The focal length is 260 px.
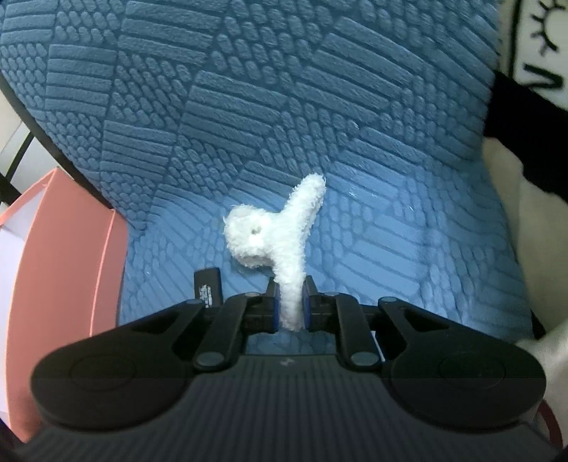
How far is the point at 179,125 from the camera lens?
0.173m

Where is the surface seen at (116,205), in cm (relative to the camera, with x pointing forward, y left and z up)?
(22.9, 17.4, 1.4)

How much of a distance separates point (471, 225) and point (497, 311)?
2.65 inches

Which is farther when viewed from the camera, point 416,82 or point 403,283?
point 403,283

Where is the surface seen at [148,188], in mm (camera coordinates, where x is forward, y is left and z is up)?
(224, 131, 29)

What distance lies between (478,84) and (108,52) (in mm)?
246

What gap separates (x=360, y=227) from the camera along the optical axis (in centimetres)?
19.3

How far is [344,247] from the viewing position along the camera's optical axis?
0.624 feet

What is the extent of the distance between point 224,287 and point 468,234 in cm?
19.3

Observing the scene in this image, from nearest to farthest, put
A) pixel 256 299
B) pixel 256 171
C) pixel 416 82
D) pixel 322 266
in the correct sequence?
pixel 256 299 → pixel 416 82 → pixel 322 266 → pixel 256 171

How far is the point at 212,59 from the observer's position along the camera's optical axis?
0.135 meters

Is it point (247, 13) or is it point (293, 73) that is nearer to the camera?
point (247, 13)

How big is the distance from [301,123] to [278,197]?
71mm

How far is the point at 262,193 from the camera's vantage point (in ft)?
0.736

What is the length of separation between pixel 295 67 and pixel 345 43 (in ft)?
0.110

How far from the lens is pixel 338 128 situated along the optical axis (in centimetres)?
17.6

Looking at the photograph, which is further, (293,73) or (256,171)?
(256,171)

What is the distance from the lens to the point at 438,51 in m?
0.116

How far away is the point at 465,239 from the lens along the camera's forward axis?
160 mm

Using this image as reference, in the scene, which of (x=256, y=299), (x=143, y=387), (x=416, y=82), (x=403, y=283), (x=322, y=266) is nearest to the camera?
(x=143, y=387)

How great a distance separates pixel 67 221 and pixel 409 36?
301 mm

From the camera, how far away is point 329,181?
209 mm

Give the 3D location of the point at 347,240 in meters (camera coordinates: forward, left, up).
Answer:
(0.192, -0.044, -0.016)
